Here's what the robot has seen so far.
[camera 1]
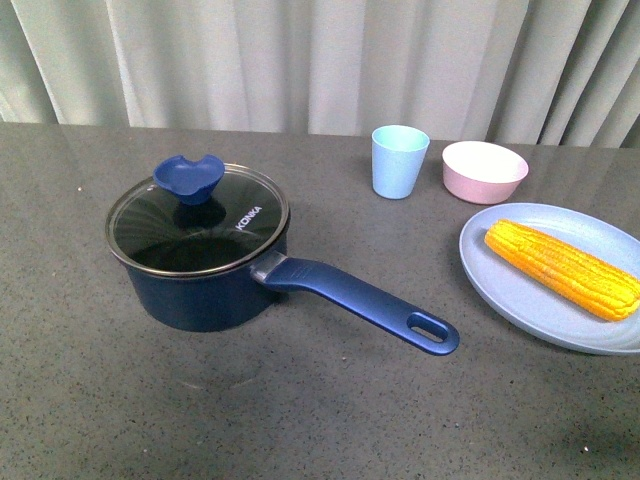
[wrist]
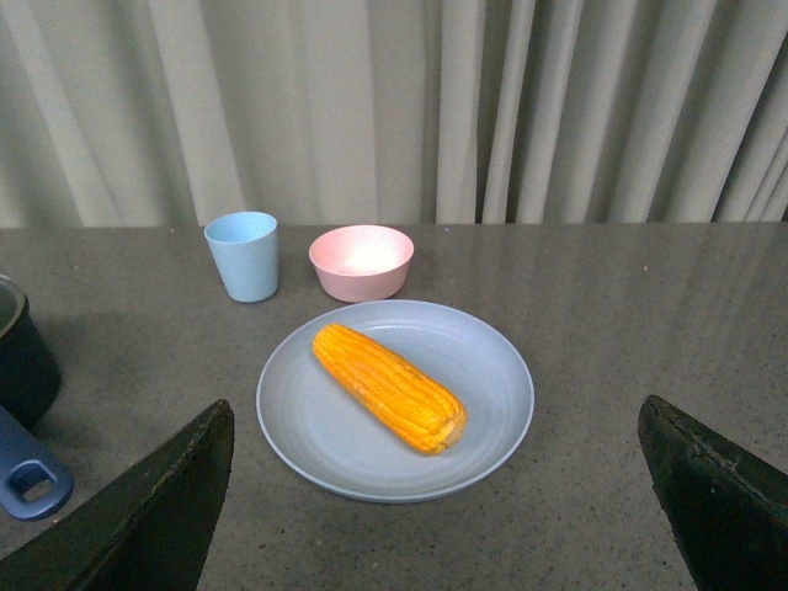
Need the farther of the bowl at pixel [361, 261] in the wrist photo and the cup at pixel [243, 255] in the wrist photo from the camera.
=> bowl
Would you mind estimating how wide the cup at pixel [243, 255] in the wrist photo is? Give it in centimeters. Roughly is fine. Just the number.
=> 7
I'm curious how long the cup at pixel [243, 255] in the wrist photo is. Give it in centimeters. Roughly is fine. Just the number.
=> 10
